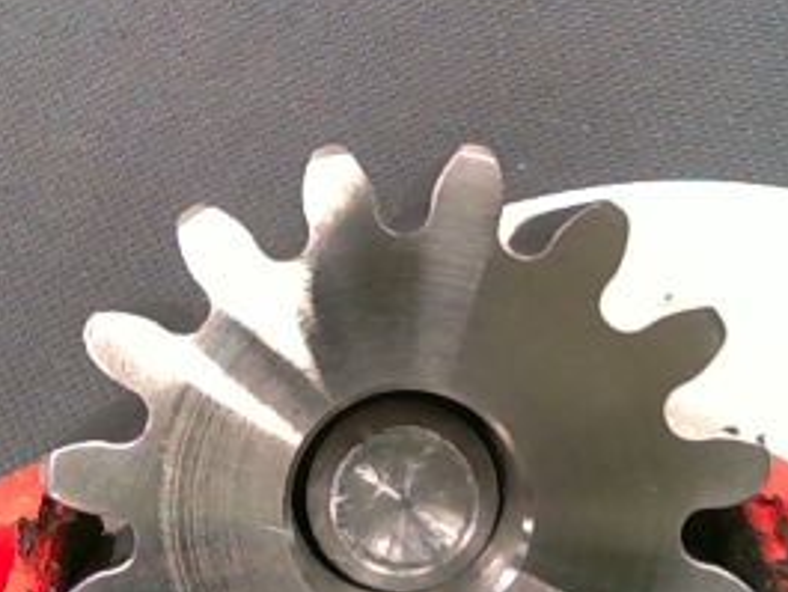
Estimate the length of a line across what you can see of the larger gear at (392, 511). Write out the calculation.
Physical size ≈ 4.3 cm
Endpoints: (103, 517), (733, 504)
Size in the image = √((733 − 103)² + (517 − 504)²) = 630 px
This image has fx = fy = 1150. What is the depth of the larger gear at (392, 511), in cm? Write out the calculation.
Distance from the camera = focal length × physical size / size in the image = 1150 × 4.3 / 630 = 7.8 cm
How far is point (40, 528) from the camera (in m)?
0.080
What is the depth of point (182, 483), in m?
0.078
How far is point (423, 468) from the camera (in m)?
0.078
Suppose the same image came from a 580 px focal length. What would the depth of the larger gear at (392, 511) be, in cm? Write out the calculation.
Distance from the camera = focal length × physical size / size in the image = 580 × 4.3 / 630 = 4.0 cm
